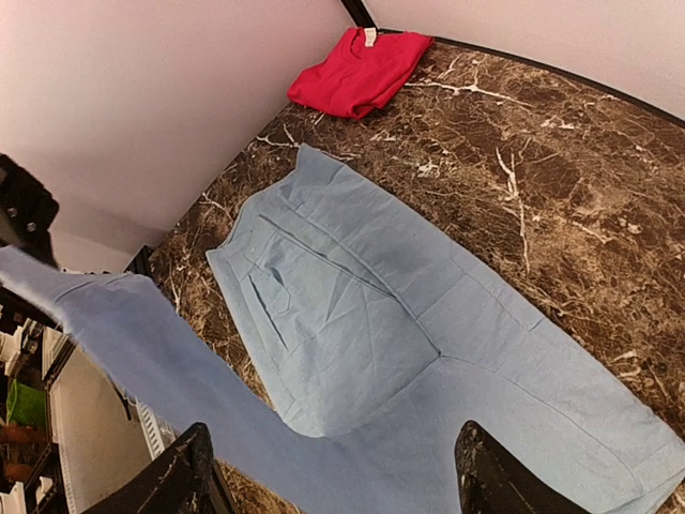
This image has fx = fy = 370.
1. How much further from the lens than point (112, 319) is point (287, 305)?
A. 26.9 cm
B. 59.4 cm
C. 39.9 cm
A.
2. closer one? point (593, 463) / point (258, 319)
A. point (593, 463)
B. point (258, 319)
A.
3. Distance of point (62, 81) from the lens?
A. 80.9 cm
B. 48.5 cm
B.
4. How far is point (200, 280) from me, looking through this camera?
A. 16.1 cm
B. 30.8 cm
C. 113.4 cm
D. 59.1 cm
D.
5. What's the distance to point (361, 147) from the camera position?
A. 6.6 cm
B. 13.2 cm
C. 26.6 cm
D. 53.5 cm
D.
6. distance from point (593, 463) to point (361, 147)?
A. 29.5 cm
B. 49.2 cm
B.
